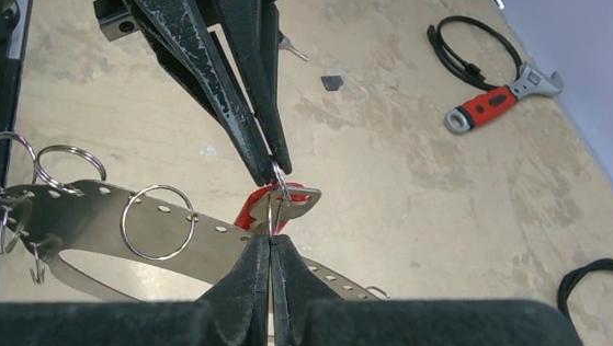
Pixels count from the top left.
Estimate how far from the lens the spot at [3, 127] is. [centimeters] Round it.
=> Approximately 41 centimeters.
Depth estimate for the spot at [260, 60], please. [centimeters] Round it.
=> Approximately 15 centimeters.
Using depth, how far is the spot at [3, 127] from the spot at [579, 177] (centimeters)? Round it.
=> Approximately 67 centimeters.
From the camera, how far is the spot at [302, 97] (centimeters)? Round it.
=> Approximately 56 centimeters.
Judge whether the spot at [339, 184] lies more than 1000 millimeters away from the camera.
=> No.
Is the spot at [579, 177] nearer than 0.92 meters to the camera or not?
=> Yes.
